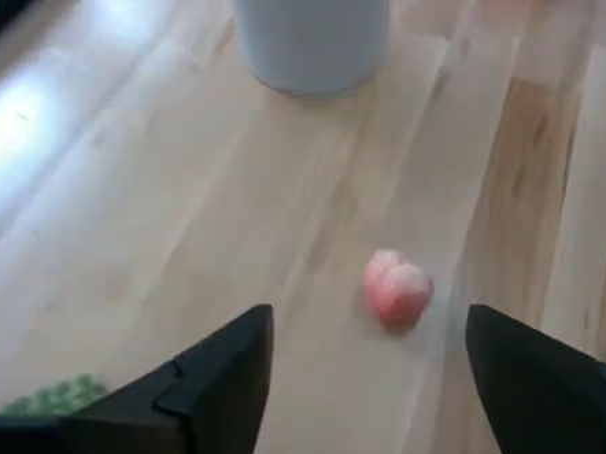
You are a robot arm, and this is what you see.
Input: To put the small pink toy fruit located at column 398, row 283 at the white pot located at column 313, row 41, which way in the frame must it move? Answer with up or down.
Output: up
Input: Assess: is the small pink toy fruit located at column 398, row 283 narrow enough for a finger spread of 6.1 cm?
Output: yes
